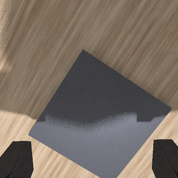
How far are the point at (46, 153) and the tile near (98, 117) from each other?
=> Around 0.052 meters
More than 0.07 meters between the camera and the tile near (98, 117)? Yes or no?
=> Yes
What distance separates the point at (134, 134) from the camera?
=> Around 0.173 meters
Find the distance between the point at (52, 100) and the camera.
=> Around 0.169 meters
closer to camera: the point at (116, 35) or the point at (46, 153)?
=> The point at (116, 35)
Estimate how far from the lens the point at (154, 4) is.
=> Around 0.153 meters
